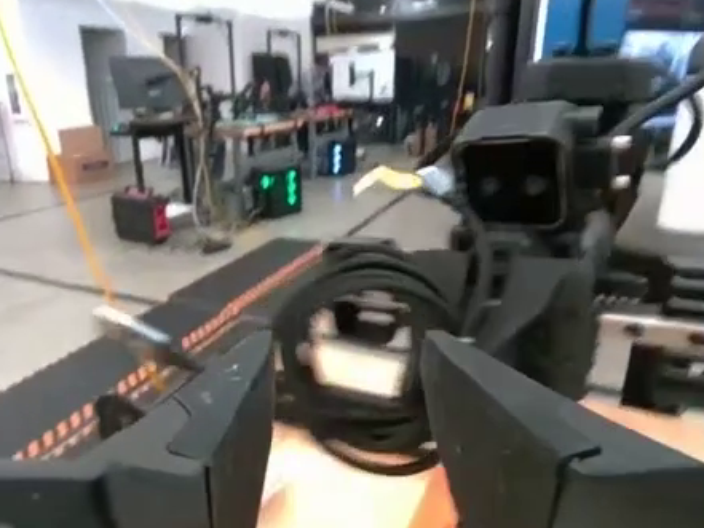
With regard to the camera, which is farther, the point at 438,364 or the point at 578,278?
the point at 578,278

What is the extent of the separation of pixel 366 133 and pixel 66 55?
3.358 m

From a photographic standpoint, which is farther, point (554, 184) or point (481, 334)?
point (554, 184)

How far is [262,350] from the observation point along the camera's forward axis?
0.313 ft

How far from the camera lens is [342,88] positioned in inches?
227.82

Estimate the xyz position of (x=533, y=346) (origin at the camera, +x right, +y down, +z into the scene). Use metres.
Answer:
(0.073, 0.034, 0.217)

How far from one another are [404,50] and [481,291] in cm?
594.4

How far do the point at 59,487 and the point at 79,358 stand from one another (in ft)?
8.835

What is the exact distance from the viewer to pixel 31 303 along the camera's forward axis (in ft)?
9.547

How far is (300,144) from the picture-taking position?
578.3 centimetres

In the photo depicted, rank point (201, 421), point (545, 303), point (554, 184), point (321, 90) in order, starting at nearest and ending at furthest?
point (201, 421), point (545, 303), point (554, 184), point (321, 90)

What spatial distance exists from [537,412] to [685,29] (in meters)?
0.966

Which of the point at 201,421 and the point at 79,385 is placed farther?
the point at 79,385

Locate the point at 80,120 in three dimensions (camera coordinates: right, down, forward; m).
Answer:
(-2.991, -1.586, 5.431)

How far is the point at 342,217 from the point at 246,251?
112.2 cm

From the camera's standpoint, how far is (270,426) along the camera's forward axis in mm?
95

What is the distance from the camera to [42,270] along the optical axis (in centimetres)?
342.3

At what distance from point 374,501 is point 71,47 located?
614.5 cm

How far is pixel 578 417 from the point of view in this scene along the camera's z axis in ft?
0.237

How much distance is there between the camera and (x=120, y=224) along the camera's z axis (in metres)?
4.110

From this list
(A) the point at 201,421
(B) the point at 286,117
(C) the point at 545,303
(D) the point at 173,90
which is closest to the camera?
(A) the point at 201,421

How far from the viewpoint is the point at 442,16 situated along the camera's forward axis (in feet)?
18.319

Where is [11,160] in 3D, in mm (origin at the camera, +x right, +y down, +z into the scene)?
(-3855, -1182, 5495)
